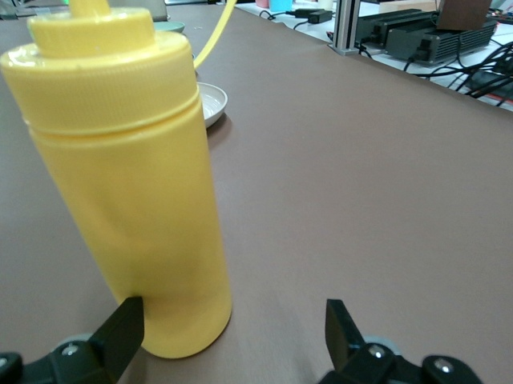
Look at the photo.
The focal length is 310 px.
Starting from the current fingertip position, how should the arm move in the gripper frame to reach the yellow bottle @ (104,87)? Tell me briefly.
Answer:
About 3.3 centimeters left, 9.8 centimeters up and 6.5 centimeters back.
